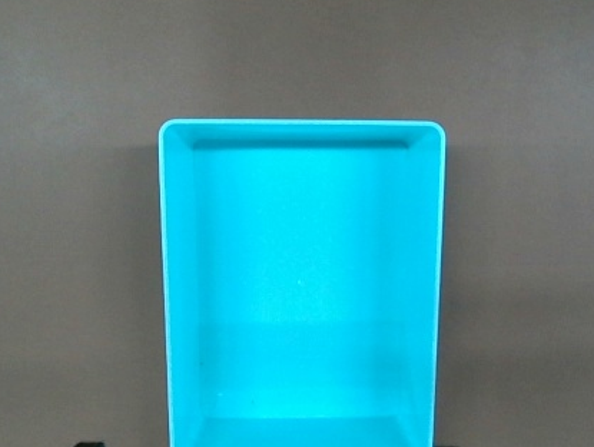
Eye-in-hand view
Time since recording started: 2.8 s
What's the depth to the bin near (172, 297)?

roughly 473 millimetres

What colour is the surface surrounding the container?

The surface is greyish brown.

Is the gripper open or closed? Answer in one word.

Open

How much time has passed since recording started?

2.8 seconds

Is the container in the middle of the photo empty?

Yes, it is empty.

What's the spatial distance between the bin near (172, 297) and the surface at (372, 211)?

roughly 222 millimetres

